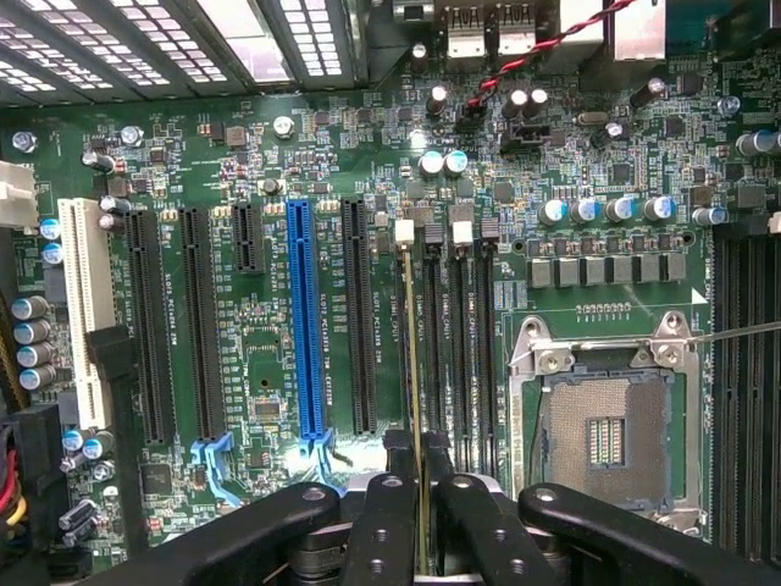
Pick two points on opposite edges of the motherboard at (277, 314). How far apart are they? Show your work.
Actual size ≈ 26.8 cm
Opposite edges: (28, 328), (713, 292)
Size in pixels = √((713 - 28)² + (328 - 292)²) = 686 px
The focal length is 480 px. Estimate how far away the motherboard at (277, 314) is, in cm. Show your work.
Depth = focal length · actual size / size in pixels = 480 · 26.8 / 686 = 18.8 cm
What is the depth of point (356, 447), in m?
0.19
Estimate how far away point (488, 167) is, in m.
0.18
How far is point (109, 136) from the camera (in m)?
0.18
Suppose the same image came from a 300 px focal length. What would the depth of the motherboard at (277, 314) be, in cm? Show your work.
Depth = focal length · actual size / size in pixels = 300 · 26.8 / 686 = 11.7 cm
